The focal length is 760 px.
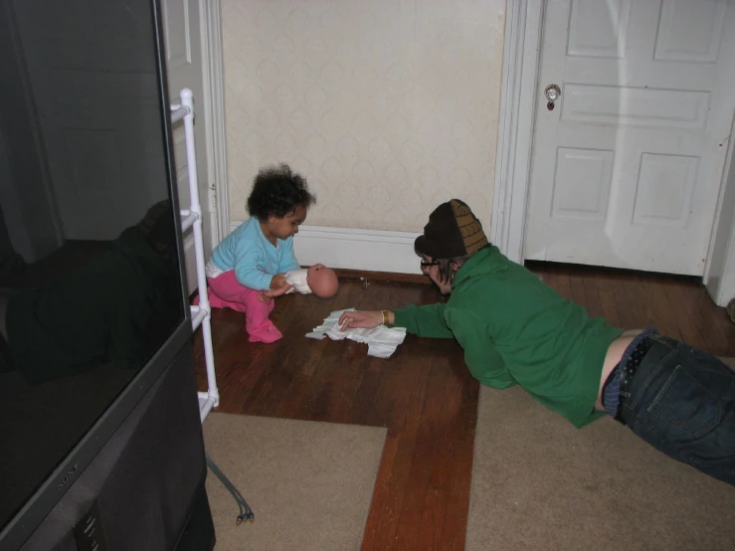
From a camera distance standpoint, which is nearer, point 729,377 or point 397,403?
point 729,377

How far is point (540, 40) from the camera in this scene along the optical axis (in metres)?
3.12

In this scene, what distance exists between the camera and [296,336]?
9.55 feet

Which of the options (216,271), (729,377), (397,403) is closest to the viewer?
(729,377)

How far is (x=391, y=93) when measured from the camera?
10.6ft

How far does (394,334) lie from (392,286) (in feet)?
1.94

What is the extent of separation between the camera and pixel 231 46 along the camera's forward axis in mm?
3268

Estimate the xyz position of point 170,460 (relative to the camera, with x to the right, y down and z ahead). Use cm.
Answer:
(-40, 38, 155)

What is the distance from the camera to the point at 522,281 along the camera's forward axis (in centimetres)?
232

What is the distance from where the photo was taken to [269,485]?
6.85ft

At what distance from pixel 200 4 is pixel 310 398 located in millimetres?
1733

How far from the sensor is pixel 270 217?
2861 millimetres

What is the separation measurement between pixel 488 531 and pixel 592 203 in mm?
1923

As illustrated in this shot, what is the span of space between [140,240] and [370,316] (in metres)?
1.51

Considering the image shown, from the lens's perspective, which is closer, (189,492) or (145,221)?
(145,221)

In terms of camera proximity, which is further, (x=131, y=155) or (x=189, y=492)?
(x=189, y=492)

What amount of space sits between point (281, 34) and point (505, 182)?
3.77 feet

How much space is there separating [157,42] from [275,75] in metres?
1.92

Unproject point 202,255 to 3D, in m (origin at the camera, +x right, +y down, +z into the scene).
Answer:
(-0.49, -0.06, 2.22)

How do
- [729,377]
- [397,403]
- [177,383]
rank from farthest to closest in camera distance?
[397,403], [729,377], [177,383]

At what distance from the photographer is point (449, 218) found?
2.35m

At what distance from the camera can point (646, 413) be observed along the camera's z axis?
6.35 feet

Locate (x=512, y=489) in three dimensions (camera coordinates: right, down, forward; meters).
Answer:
(0.40, 0.59, 2.10)
